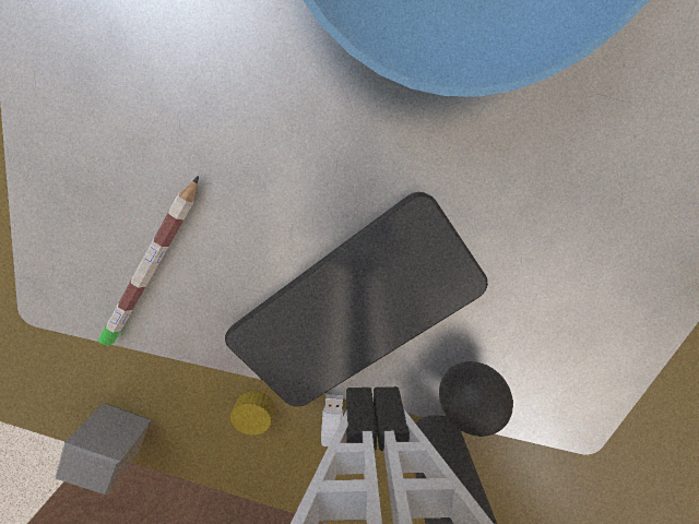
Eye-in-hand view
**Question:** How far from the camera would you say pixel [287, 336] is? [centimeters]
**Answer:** 19.5

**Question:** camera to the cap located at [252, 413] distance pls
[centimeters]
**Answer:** 21.1

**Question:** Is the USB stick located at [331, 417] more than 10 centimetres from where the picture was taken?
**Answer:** Yep

